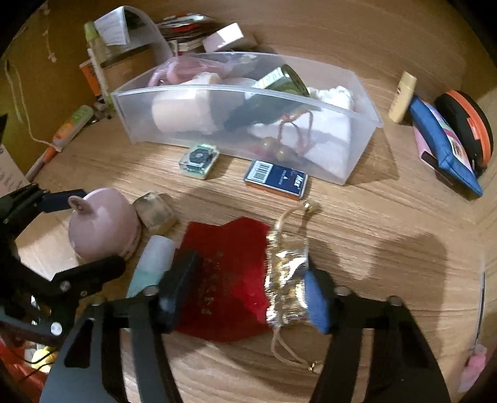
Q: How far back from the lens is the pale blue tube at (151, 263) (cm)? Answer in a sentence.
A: From the viewpoint of this photo, the pale blue tube at (151, 263) is 11.0 cm away.
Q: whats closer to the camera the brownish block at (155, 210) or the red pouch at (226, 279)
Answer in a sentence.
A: Between the brownish block at (155, 210) and the red pouch at (226, 279), the lens is nearest to the red pouch.
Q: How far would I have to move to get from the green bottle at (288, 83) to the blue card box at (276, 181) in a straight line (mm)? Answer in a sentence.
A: Measured in 3D, the distance from the green bottle at (288, 83) to the blue card box at (276, 181) is 84 mm.
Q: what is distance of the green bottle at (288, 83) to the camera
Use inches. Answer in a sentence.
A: Seen from the camera, the green bottle at (288, 83) lies at a depth of 5.1 in.
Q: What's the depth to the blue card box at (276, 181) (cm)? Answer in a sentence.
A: From the lens, the blue card box at (276, 181) is about 15.5 cm away.
